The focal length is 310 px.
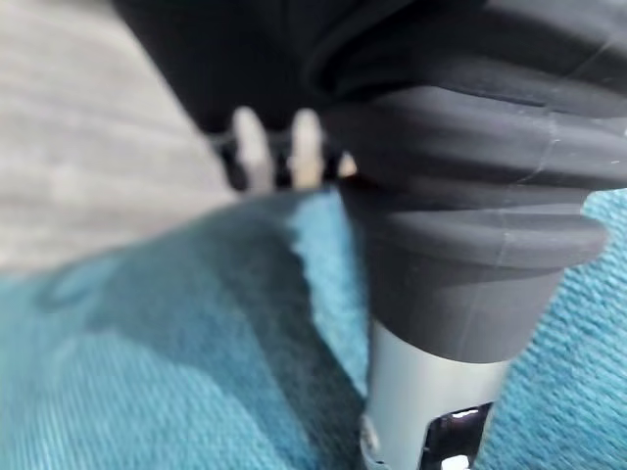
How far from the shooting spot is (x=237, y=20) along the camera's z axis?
7.7cm

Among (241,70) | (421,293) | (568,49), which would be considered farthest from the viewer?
(241,70)

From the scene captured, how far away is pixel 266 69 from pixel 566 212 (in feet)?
0.292

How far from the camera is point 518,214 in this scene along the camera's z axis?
0.059m

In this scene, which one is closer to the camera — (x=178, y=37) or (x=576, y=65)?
(x=576, y=65)

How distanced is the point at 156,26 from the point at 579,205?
10.3 centimetres

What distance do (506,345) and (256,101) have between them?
10.9 cm

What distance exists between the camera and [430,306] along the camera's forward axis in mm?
67

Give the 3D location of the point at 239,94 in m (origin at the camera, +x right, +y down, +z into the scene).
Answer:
(-0.028, -0.055, 0.106)

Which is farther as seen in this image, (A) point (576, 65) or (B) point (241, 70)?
(B) point (241, 70)

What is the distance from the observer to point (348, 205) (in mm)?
72

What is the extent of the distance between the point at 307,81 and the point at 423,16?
0.029 m

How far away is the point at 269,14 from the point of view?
7.1cm

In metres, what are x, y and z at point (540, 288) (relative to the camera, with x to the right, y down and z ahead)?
(0.046, 0.007, 0.064)

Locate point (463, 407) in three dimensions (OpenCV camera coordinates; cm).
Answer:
(3.4, 3.7, 7.4)

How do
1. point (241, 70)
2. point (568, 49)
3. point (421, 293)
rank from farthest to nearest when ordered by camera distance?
point (241, 70), point (421, 293), point (568, 49)

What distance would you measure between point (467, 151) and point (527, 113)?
0.44 inches

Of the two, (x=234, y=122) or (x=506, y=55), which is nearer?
(x=506, y=55)

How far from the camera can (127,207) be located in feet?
1.380

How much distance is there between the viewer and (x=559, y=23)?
0.133 ft

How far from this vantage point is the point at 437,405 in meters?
0.074

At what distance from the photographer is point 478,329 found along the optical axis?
0.217 ft
